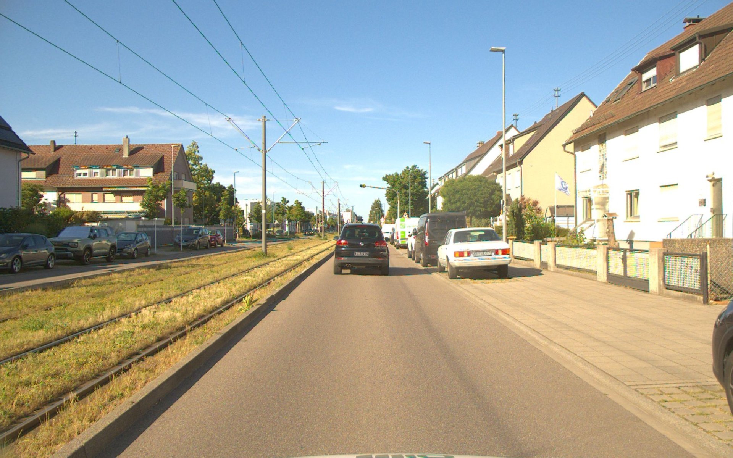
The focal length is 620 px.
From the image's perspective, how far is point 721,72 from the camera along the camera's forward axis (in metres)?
20.3

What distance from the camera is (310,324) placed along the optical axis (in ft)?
31.6

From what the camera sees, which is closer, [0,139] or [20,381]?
[20,381]

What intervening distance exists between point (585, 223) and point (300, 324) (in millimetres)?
27273

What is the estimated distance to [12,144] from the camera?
3948 centimetres

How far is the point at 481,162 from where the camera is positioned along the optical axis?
72.7m

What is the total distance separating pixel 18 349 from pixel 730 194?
2074 centimetres

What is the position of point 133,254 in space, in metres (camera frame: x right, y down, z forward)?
(-13.56, 1.59, 34.97)

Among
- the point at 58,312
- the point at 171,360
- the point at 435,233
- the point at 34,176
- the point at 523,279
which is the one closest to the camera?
the point at 171,360

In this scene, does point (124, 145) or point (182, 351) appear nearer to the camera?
point (182, 351)

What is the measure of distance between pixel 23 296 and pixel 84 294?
136 cm

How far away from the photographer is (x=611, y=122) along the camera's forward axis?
28861 millimetres

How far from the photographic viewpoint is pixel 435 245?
2448cm

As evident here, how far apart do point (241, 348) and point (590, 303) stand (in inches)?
277

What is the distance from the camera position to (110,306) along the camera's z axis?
12.0 metres

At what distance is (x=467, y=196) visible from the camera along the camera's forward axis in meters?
39.4

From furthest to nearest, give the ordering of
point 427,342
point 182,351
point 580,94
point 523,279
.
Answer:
1. point 580,94
2. point 523,279
3. point 427,342
4. point 182,351

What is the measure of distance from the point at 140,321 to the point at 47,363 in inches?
120

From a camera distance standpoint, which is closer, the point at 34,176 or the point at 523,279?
the point at 523,279

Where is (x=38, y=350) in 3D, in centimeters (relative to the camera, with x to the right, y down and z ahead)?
(-423, 152, 781)

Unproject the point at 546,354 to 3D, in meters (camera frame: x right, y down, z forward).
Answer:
(2.08, 1.48, 7.39)

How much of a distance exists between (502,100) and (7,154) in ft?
105

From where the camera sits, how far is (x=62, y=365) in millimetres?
6781
